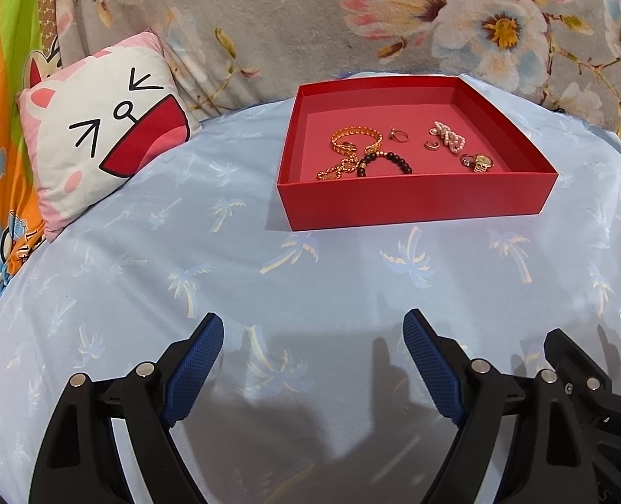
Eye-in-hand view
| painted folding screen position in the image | No painted folding screen in this image. |
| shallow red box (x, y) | (x=415, y=201) |
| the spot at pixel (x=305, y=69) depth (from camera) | 391 mm. |
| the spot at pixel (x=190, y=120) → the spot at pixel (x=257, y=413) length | 505 mm. |
